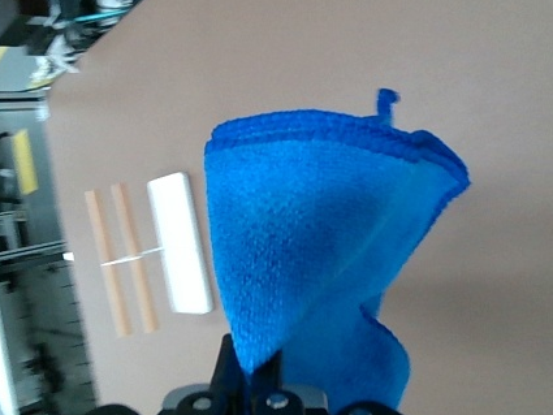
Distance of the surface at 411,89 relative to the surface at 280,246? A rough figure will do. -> 416 millimeters
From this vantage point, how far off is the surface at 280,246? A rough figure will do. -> 141 millimeters
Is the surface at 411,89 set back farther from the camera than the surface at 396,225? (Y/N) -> Y
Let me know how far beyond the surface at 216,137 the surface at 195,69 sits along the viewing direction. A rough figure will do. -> 618 millimeters
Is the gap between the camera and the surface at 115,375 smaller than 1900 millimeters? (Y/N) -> Y
